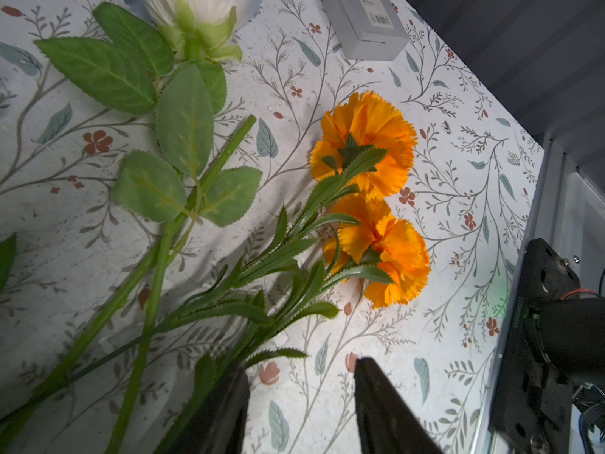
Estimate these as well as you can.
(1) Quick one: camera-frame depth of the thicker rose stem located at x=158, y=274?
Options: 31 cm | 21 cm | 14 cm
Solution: 14 cm
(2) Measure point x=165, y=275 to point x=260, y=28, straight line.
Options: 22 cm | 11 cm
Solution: 22 cm
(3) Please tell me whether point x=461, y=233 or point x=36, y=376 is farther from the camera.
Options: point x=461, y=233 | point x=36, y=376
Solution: point x=461, y=233
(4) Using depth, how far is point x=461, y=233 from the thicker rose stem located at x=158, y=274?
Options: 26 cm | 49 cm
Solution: 26 cm
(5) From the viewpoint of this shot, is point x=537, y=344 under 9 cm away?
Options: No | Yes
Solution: No
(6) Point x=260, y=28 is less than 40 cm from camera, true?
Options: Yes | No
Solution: Yes
